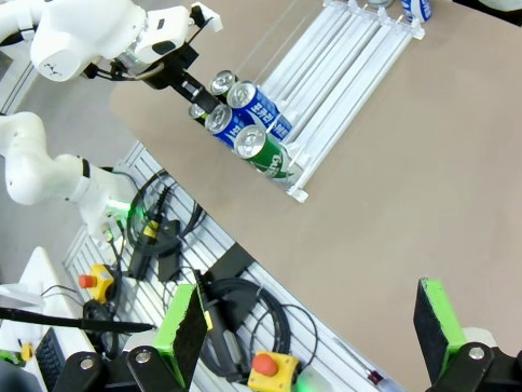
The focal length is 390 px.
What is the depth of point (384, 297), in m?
0.543
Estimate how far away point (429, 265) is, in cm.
53.5
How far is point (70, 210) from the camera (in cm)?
242.6
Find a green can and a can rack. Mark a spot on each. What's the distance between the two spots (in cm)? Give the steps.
Green can: at (256, 146), depth: about 54.6 cm
Can rack: at (334, 65), depth: about 71.9 cm
Difference in the image plane: about 20.0 cm
Depth difference = 71.9 - 54.6 = 17.3 cm
Straight-line distance = sqrt(difference in the image plane^2 + depth difference^2) = sqrt(20.0^2 + 17.3^2) = 26.4 cm
